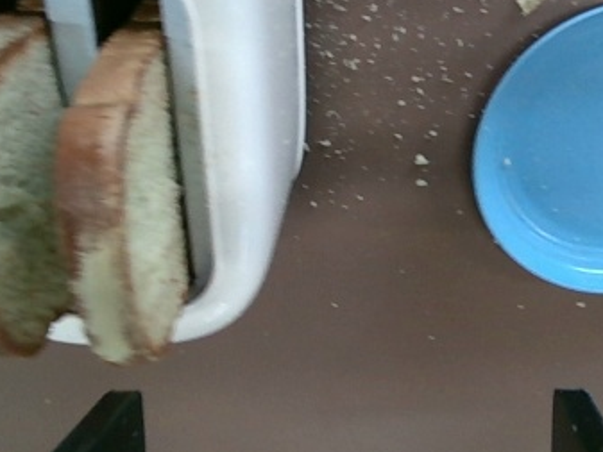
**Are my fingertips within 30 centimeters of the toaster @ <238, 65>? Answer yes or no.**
yes

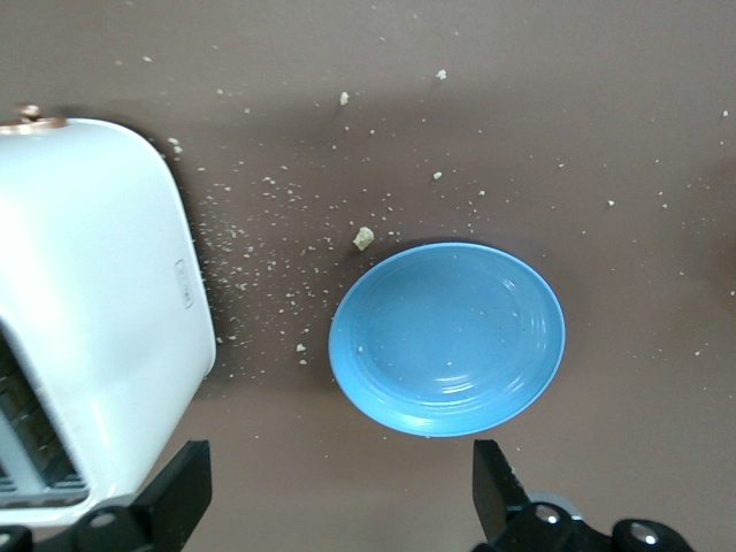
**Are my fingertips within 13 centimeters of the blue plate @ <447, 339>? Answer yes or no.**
no

